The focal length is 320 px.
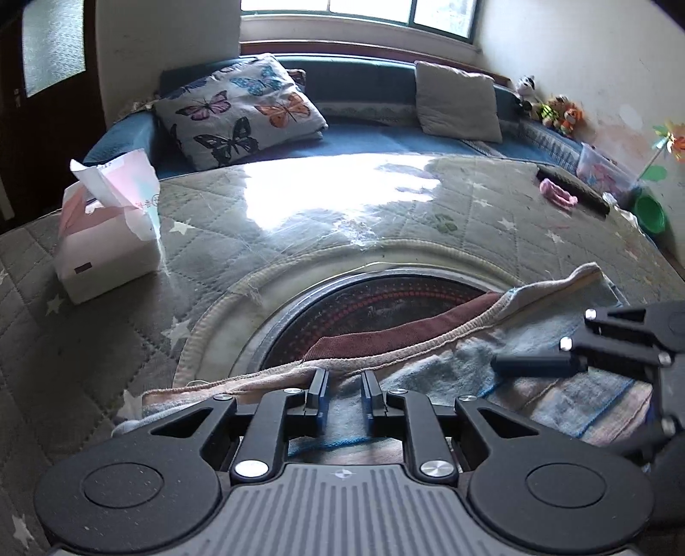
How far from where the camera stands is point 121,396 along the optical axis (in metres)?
0.147

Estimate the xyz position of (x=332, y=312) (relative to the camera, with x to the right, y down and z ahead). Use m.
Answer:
(-0.008, 0.007, 0.211)

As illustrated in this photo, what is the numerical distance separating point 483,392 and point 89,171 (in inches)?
12.09

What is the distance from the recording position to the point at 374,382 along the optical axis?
13.0 centimetres

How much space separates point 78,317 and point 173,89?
148.8cm

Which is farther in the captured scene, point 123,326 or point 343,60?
point 343,60

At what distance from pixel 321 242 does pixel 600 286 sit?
0.887 feet

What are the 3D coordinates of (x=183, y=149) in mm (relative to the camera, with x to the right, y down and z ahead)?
(-631, -588, 1021)

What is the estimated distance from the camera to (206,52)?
112.3 centimetres

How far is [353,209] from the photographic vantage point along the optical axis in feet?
0.972

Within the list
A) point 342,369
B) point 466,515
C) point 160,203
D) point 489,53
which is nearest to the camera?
point 466,515

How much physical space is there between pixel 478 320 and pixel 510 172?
36.8 centimetres

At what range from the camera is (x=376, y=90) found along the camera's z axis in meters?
1.462

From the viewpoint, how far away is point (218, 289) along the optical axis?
21.1 centimetres

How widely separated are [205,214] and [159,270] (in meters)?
0.080

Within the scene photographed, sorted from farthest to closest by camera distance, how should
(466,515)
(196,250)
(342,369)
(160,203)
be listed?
1. (160,203)
2. (196,250)
3. (342,369)
4. (466,515)

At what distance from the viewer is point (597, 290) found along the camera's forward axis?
234mm

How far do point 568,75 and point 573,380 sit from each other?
2.474m

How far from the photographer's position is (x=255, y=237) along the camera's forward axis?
25.3 centimetres

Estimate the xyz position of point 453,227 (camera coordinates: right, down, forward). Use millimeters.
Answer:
(106, -72, 296)

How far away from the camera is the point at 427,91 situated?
1490 mm

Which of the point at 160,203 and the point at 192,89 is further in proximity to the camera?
the point at 192,89

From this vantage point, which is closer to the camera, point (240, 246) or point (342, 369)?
point (342, 369)
